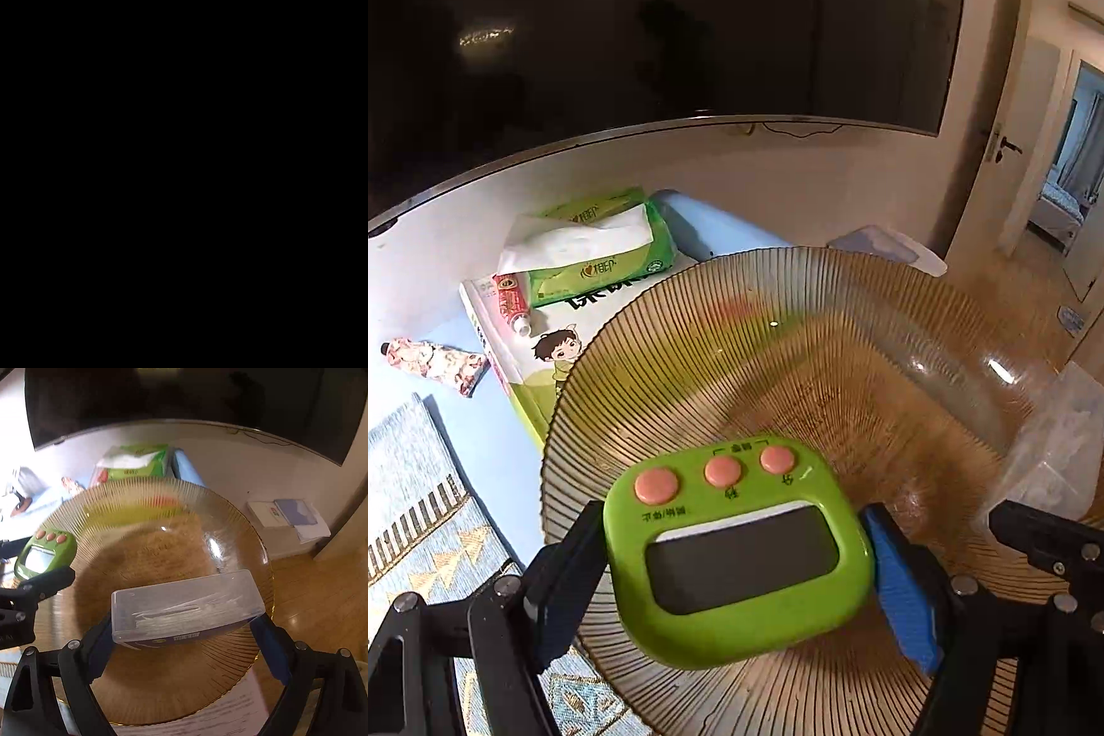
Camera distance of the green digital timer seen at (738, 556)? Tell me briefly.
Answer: That's 3.4 in.
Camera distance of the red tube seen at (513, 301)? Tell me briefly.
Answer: That's 11.6 in.
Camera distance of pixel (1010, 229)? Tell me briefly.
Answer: That's 60.1 in.
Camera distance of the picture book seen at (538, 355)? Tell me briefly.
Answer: That's 10.4 in.
